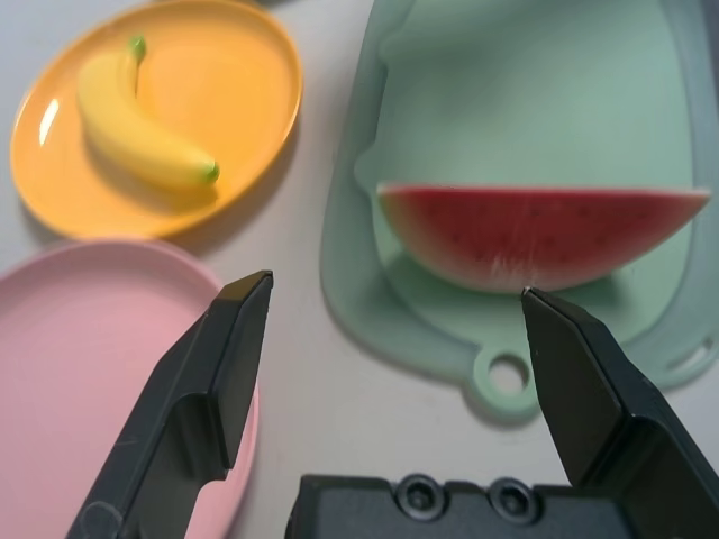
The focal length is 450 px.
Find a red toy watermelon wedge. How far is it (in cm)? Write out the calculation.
Location: (529, 229)
Edge pixels: (398, 237), (663, 242)
Apparent size = √((663 - 398)² + (242 - 237)²) = 265 px
True size ≈ 10.9 cm
Depth = focal length · true size / apparent size = 450 · 10.9 / 265 = 18.5 cm
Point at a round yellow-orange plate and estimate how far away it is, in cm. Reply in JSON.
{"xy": [253, 100], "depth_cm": 30.5}
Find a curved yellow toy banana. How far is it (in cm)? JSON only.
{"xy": [135, 129], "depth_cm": 28.5}
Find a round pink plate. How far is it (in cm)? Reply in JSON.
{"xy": [100, 370], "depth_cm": 25.1}
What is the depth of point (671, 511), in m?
0.071
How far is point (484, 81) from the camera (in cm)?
28.6
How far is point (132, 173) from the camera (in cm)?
29.7
